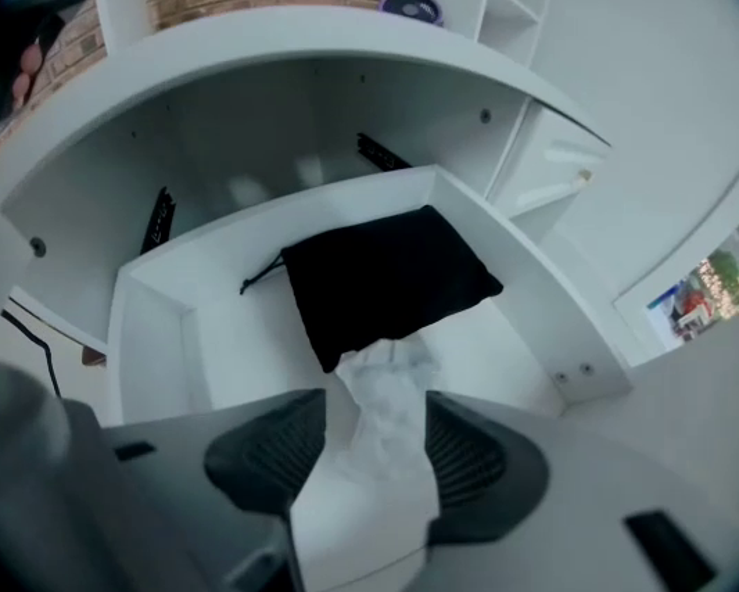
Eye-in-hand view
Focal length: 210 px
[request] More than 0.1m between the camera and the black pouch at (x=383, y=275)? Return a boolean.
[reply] True
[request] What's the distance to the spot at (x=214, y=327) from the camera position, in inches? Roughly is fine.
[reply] About 7in
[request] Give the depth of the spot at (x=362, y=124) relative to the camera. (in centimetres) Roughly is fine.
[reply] About 30cm
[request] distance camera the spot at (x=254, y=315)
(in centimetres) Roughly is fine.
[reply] About 19cm
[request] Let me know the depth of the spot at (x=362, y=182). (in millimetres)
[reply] About 176mm
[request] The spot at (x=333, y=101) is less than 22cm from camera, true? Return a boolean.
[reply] False
